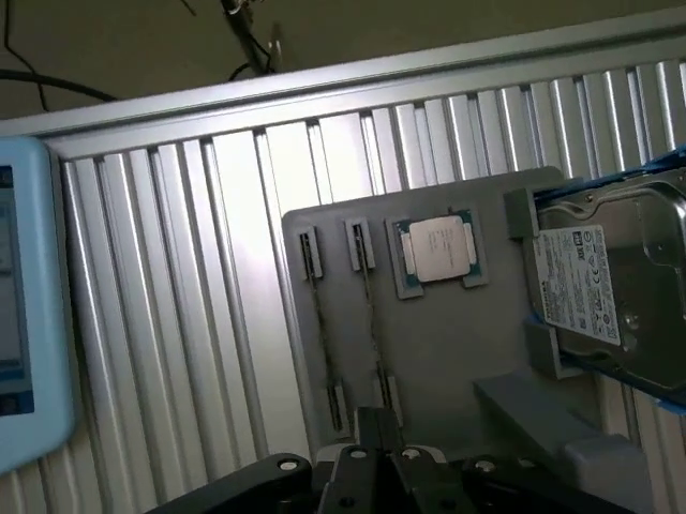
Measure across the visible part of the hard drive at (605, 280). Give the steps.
True span: about 10.7 cm
Edges: (605, 179), (605, 373)
Span in pixels = 373 - 179 = 194 px
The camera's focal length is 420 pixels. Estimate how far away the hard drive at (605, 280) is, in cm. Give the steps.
Distance = focal length * true span / span in pixels = 420 * 10.7 / 194 = 23.2 cm
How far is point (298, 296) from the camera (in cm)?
30.5
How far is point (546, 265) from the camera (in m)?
0.268
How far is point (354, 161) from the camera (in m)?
0.311
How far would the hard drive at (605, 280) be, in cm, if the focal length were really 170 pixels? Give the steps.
Distance = focal length * true span / span in pixels = 170 * 10.7 / 194 = 9.4 cm
